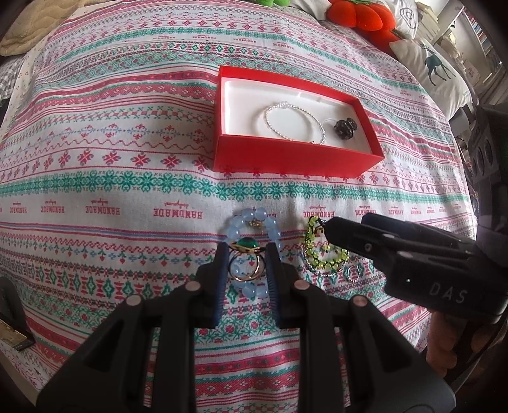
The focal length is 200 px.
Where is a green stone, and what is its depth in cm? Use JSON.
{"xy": [249, 243], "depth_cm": 12.3}
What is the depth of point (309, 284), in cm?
7.9
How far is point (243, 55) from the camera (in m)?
0.225
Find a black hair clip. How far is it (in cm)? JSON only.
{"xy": [344, 128], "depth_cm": 18.5}
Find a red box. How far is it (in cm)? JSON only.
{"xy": [237, 152], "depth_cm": 15.4}
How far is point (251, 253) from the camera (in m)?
0.117
